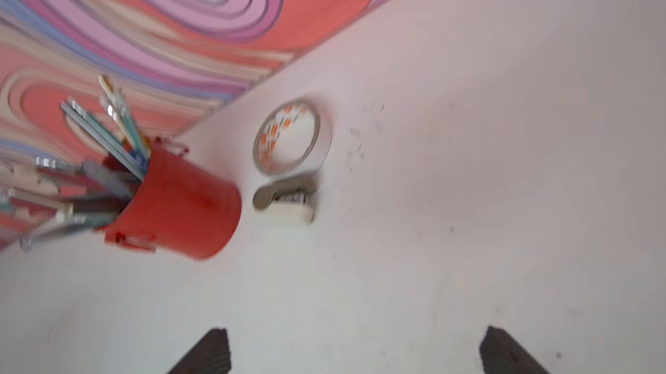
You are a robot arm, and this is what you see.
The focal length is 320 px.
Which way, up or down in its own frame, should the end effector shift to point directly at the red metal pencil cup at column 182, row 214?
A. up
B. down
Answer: B
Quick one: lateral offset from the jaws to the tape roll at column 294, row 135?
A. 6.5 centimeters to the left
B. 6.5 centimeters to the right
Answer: A
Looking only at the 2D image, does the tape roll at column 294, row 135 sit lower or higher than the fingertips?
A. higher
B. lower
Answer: A
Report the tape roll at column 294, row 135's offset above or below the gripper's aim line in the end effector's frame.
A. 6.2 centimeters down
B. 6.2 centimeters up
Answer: A
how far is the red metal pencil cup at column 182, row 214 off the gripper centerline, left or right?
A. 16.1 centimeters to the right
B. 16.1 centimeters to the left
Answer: B
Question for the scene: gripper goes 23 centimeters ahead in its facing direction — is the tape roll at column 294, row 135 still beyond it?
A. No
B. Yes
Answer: B
